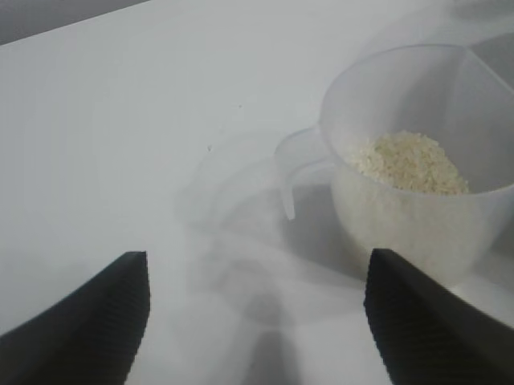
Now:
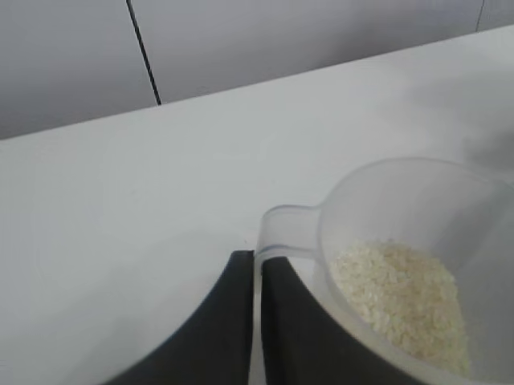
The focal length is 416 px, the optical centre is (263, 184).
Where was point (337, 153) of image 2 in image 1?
[316, 25]
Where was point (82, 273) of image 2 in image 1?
[83, 142]
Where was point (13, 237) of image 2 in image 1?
[21, 119]
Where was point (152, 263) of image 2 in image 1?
[144, 130]
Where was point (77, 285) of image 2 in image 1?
[79, 151]
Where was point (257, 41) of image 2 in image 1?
out of view
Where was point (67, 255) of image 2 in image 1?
[69, 130]
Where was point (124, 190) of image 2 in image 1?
[116, 74]
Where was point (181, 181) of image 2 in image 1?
[168, 63]
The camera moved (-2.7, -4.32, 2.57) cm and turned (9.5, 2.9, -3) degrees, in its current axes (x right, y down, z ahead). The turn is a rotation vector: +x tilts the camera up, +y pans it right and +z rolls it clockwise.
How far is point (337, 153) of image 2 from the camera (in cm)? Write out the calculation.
Match in image 1: (316, 25)
Lens distortion: small
Without the rotation = (316, 25) rotated by (-9.5, -2.9, 3) degrees = (299, 103)
Parallax in y = 103 - 153 = -50 px
Pixels from centre = 103 - 184 = -81 px
Depth = (focal length * move down - pixels from centre * move ahead) / parallax = (416 * (-4.32) - (-81) * 2.57) / (-50) = (-1797.12 - (-208.17)) / (-50) = -1588.95 / (-50) = 31.8 cm
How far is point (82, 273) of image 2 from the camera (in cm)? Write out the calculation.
Match in image 1: (83, 142)
Lens distortion: small
Without the rotation = (83, 142) rotated by (-9.5, -2.9, 3) degrees = (59, 201)
Parallax in y = 201 - 273 = -72 px
Pixels from centre = 201 - 184 = 17 px
Depth = (focal length * move down - pixels from centre * move ahead) / parallax = (416 * (-4.32) - 17 * 2.57) / (-72) = (-1797.12 - 43.69) / (-72) = -1840.81 / (-72) = 25.6 cm
